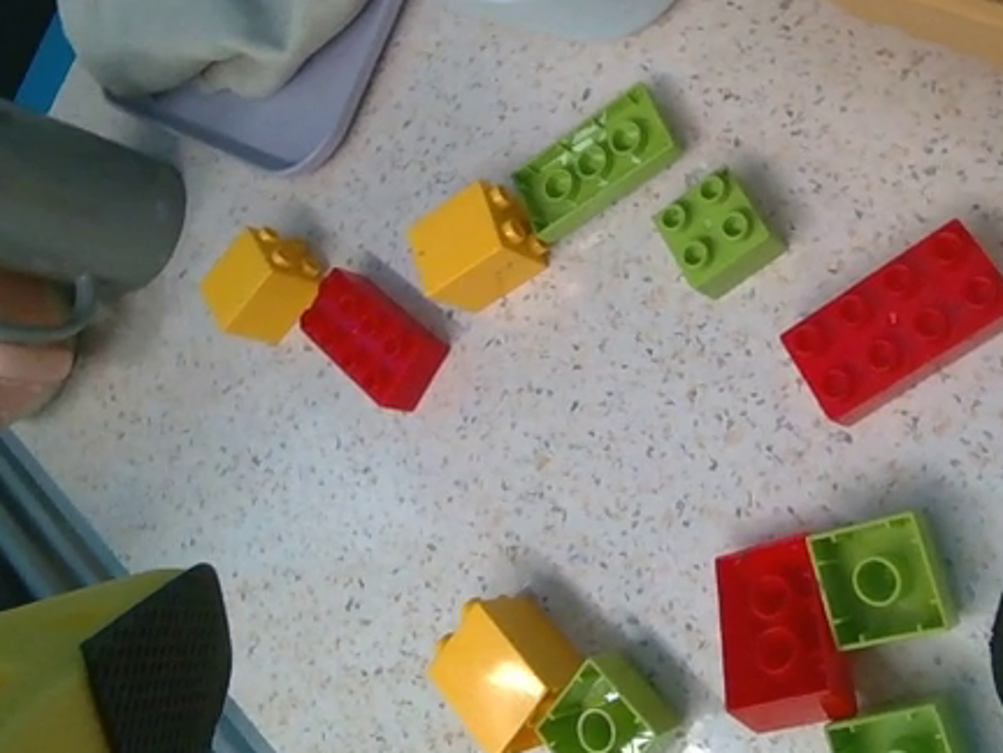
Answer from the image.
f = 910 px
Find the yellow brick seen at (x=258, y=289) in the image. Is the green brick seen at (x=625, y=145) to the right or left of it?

right

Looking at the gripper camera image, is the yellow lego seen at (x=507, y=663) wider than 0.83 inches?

yes

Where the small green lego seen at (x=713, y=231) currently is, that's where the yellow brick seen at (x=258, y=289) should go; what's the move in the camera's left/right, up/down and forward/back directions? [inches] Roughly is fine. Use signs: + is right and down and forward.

(+7, -1, -4)

